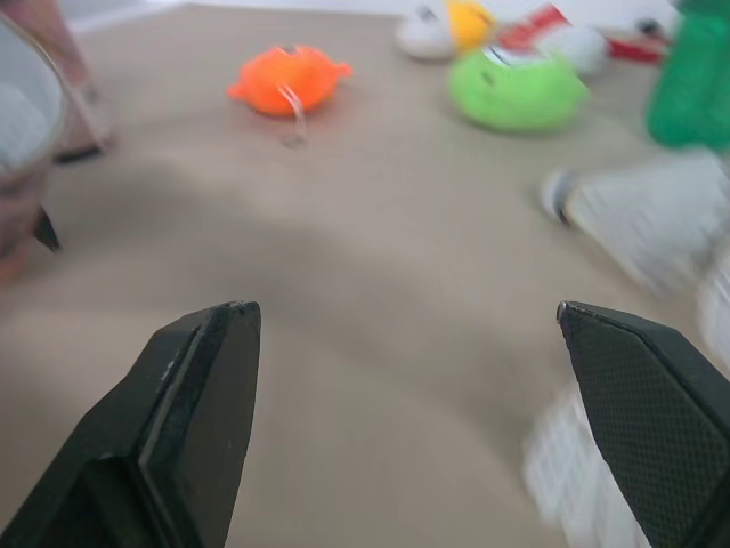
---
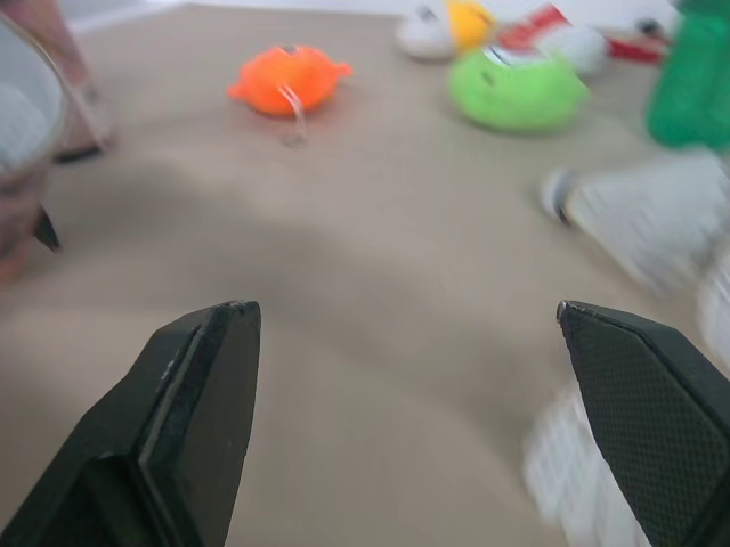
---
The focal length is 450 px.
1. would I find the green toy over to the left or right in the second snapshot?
right
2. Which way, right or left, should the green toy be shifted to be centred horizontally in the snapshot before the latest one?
left
